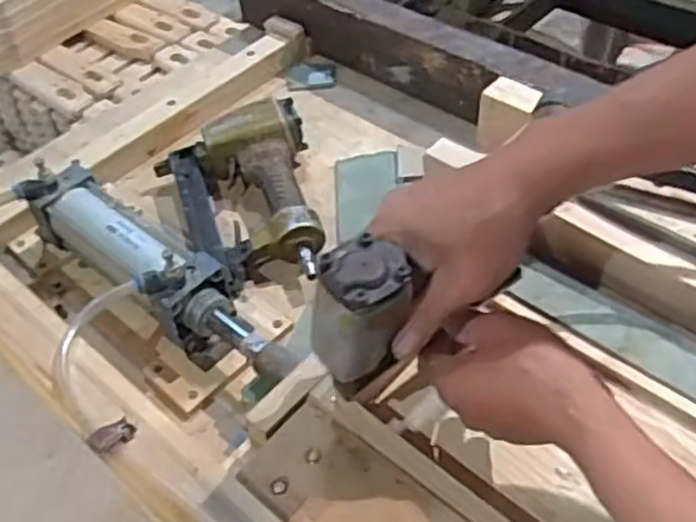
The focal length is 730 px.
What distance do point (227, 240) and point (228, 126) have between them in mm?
119

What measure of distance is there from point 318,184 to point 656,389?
15.31 inches

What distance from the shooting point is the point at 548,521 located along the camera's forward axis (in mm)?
516

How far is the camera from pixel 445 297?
1.470 ft

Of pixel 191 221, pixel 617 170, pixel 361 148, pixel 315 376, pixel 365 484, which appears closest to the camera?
pixel 617 170

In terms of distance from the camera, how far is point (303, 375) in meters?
0.54

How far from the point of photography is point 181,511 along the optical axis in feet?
1.49

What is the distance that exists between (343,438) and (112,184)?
1.382 feet

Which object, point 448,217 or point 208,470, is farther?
point 208,470

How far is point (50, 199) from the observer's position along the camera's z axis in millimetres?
684

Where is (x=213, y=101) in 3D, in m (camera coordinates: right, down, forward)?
(-0.159, -0.187, 0.859)

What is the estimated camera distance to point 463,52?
0.78 metres

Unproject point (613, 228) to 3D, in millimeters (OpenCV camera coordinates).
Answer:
(222, -27, 621)

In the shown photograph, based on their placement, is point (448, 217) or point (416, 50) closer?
point (448, 217)

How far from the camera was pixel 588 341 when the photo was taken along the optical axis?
600 millimetres

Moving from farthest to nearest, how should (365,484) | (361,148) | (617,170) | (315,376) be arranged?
(361,148), (315,376), (365,484), (617,170)

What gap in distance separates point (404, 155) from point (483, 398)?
15.87 inches

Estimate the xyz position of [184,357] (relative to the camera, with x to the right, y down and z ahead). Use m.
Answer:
(-0.141, 0.083, 0.627)

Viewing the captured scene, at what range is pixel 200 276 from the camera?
0.60 m

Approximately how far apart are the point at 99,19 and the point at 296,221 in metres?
1.25

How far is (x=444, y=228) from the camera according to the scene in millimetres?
431

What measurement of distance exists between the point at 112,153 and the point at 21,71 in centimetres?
94.7

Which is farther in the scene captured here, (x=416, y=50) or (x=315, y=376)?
(x=416, y=50)
